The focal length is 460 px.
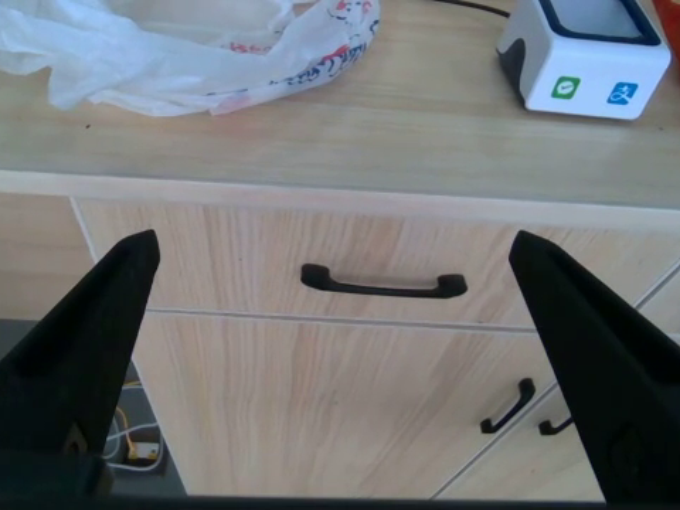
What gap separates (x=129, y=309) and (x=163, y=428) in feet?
1.810

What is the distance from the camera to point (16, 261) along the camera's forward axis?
1.002 meters

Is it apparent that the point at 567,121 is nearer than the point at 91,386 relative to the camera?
No

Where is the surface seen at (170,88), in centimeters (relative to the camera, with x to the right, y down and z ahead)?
(-10.4, -10.2, 28.3)

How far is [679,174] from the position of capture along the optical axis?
0.365m

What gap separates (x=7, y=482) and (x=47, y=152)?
294 mm

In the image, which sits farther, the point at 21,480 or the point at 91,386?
the point at 91,386

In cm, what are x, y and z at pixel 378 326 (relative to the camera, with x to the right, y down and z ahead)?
(3.4, 6.5, 42.4)

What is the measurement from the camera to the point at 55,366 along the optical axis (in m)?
0.079

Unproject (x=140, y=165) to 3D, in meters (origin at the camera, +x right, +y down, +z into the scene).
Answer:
(-0.129, -0.058, 0.295)

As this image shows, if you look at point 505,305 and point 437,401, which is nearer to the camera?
point 505,305

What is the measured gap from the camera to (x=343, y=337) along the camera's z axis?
434 millimetres

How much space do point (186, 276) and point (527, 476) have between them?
646 millimetres

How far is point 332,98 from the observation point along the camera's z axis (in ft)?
1.232

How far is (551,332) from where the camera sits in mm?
113

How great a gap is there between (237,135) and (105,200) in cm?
10.0

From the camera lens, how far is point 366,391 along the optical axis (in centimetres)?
52.0

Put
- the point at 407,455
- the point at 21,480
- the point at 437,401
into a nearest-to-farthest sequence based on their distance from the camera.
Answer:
the point at 21,480, the point at 437,401, the point at 407,455

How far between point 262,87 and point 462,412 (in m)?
0.441

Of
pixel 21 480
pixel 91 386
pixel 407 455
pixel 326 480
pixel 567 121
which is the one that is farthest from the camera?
pixel 326 480

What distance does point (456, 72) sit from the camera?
1.409 feet

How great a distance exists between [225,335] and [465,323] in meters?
0.216

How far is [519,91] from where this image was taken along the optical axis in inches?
16.21
